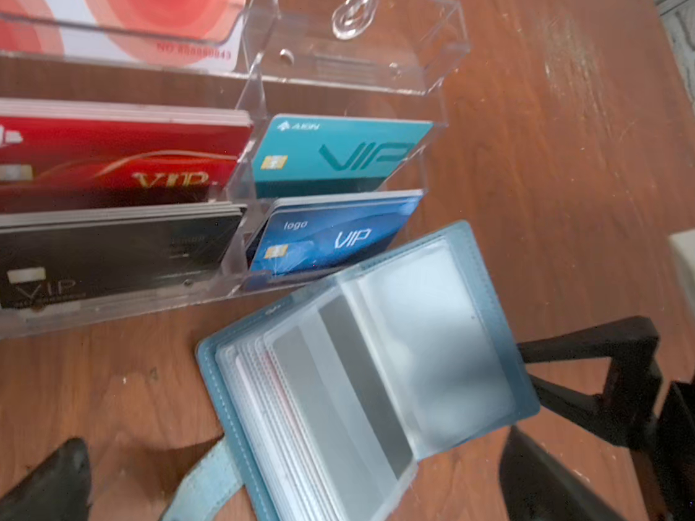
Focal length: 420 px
**Question:** Between the red credit card located at (50, 154) and the image centre, which has the smaller pixel x-coordinate, the object or the centre?
[a] the object [b] the centre
**Answer:** [a]

**Question:** If a laser dot intended for the red credit card located at (50, 154) fell on the thin credit card located at (318, 154), would the dot be off to the right or left of where it should be?
[a] right [b] left
**Answer:** [a]

